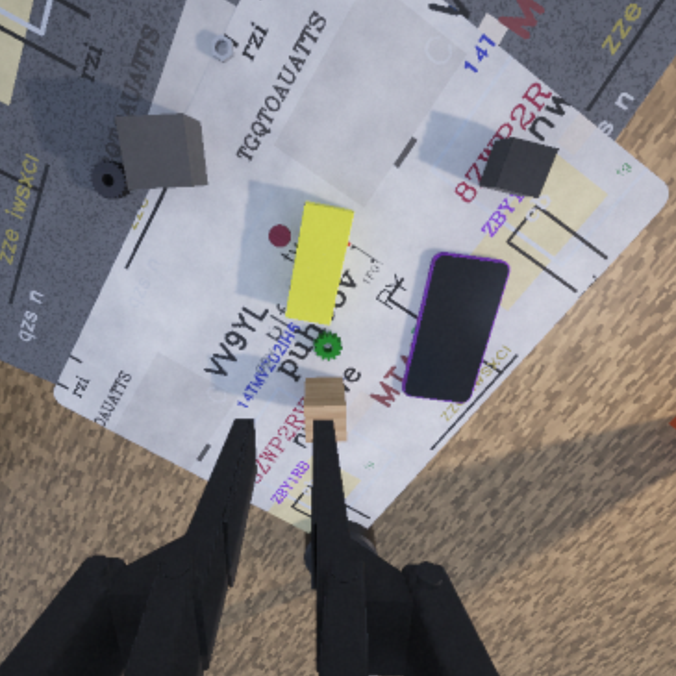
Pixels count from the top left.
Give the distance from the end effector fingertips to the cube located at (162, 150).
Distance from the fingertips to the cube located at (162, 150): 11.0 inches.
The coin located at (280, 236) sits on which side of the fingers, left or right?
In this image, the coin located at (280, 236) sits on the gripper's left.
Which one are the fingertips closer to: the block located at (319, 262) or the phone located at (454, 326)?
Checking the block located at (319, 262) against the phone located at (454, 326), the one nearer my gripper is the block.
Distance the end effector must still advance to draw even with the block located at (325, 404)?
The forward distance from the fingertips along the tool axis to the block located at (325, 404) is 9.2 inches.
